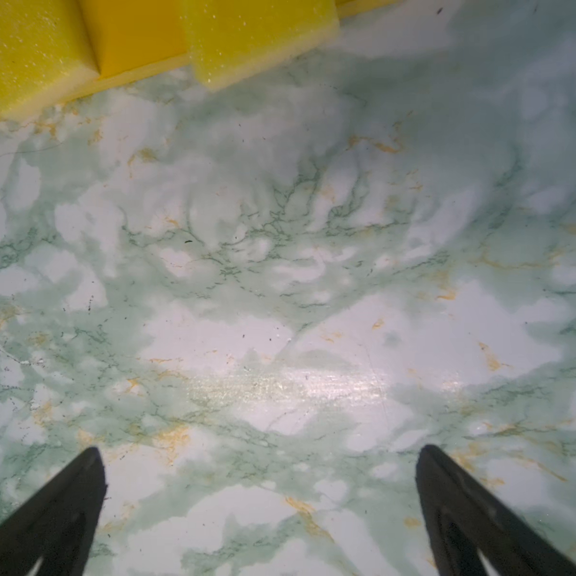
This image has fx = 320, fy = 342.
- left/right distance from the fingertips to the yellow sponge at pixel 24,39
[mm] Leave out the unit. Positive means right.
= -125
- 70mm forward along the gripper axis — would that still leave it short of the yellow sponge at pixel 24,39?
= Yes.
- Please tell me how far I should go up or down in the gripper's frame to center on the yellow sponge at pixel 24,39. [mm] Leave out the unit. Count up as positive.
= 120
